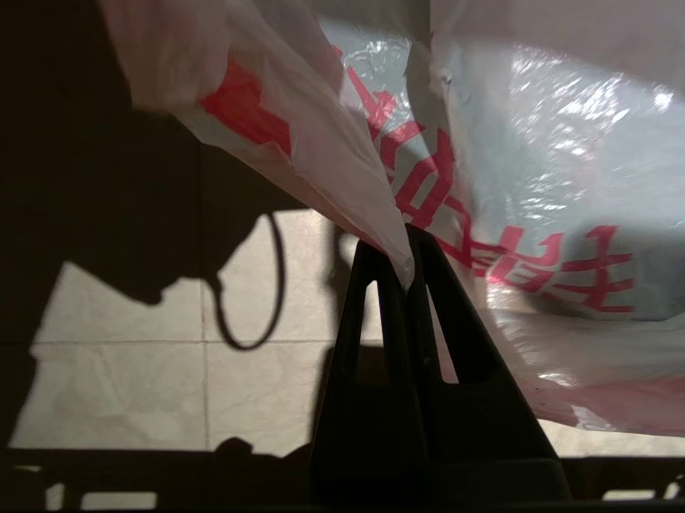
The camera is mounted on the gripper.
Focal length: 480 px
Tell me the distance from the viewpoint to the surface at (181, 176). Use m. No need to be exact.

0.39 metres.

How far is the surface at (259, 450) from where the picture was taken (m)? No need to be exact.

0.47 metres.

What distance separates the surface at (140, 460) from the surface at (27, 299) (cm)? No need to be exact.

18 centimetres.

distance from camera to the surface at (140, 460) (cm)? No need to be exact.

46 centimetres.

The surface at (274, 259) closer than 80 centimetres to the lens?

Yes.

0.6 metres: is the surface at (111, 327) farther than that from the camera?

No.

